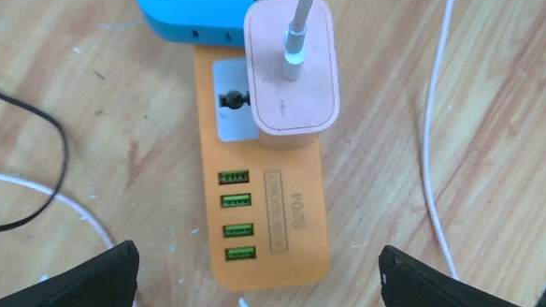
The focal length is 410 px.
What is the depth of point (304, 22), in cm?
10.3
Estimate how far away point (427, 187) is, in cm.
19.3
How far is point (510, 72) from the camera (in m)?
0.195
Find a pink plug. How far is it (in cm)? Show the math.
Pixel: (294, 79)
Edges: (248, 75), (336, 67)
Span in the image = √((336 − 248)² + (75 − 67)²) = 88 px
Actual span ≈ 2.7 cm
Distance = focal length × actual span / span in the image = 410 × 2.7 / 88 = 12.6 cm
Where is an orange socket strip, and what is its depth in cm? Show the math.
Pixel: (264, 182)
Edges: (203, 169), (321, 160)
Span in the image = √((321 − 203)² + (169 − 160)²) = 118 px
Actual span ≈ 4.8 cm
Distance = focal length × actual span / span in the image = 410 × 4.8 / 118 = 16.7 cm
